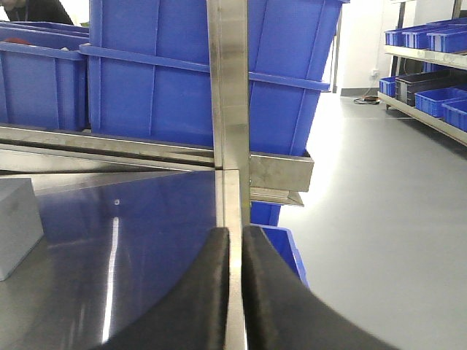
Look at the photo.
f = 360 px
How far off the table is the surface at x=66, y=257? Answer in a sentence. It's 0.0 centimeters up.
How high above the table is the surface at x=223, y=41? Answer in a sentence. It's 22.4 centimeters up.
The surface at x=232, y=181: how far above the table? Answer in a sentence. Its height is 0.0 centimeters.
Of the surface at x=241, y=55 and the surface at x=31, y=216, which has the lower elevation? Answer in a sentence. It's the surface at x=31, y=216.
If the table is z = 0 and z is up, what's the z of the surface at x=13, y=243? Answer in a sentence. It's 2.2 centimeters up.
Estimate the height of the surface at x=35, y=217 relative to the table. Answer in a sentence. Its height is 2.7 centimeters.
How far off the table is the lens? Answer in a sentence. The camera is at 23.7 centimeters.
